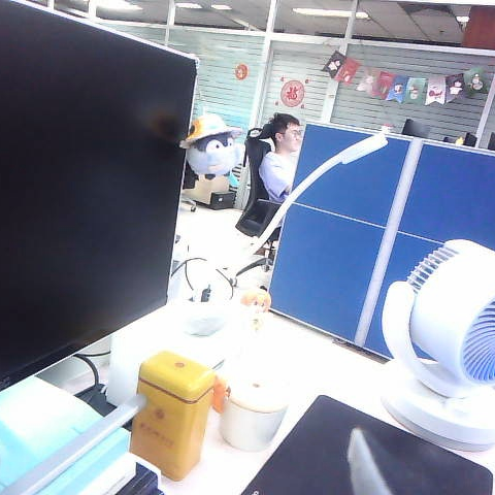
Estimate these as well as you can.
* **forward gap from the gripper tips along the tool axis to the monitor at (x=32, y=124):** 30.4 cm.
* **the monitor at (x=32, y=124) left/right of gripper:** Left.
